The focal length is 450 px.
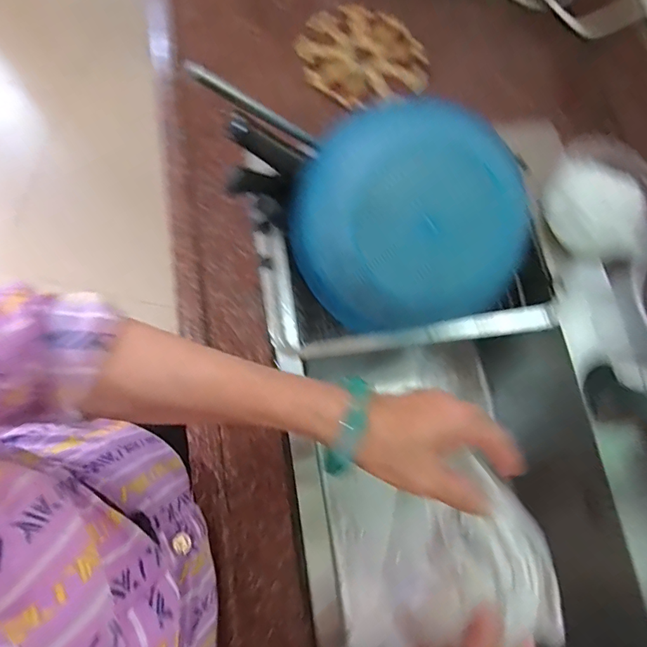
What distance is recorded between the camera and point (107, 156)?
2.069 m

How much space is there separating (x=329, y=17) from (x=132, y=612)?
667 mm

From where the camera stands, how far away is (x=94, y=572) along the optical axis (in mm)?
201

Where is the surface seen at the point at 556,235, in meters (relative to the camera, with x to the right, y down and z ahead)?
(0.282, -0.107, 0.539)

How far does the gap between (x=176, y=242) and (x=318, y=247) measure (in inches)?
6.60

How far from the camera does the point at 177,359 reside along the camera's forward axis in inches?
10.36

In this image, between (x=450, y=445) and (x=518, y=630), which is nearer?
(x=450, y=445)

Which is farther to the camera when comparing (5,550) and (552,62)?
(552,62)

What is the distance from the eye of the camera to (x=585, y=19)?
55.4 centimetres

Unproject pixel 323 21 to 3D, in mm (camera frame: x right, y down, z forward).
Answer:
(0, -394, 582)

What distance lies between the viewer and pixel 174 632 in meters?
0.250

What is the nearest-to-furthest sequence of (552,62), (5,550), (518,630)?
(5,550), (518,630), (552,62)

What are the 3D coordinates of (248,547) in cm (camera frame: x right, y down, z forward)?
(-7.2, 21.5, 42.9)

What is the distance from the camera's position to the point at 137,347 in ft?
0.842

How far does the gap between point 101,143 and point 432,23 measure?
1821 mm

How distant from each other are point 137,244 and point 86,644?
2.467m

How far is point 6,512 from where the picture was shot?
0.193 m

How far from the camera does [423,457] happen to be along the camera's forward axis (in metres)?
0.273

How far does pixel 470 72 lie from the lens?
2.133ft

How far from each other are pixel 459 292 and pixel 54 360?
1.212 ft

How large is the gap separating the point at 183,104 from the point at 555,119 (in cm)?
48.0

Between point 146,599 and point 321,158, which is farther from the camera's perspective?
point 321,158

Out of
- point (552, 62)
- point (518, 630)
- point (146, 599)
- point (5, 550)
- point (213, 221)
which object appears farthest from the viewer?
point (552, 62)
